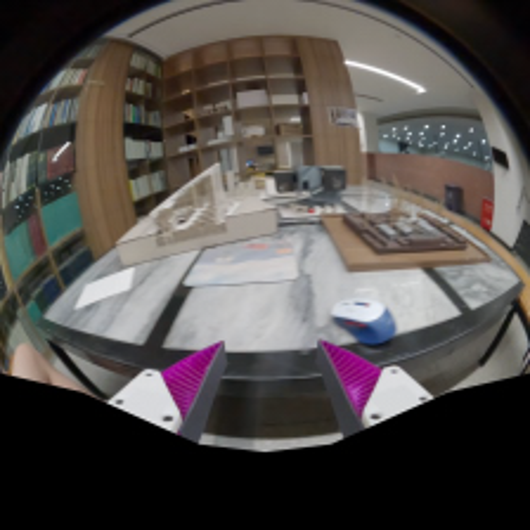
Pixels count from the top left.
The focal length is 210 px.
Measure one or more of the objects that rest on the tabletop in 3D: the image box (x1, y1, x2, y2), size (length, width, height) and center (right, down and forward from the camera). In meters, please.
blue and white computer mouse: [331, 298, 395, 345]; [0.100, 0.052, 0.039]; [0.146, 0.083, 0.273] m

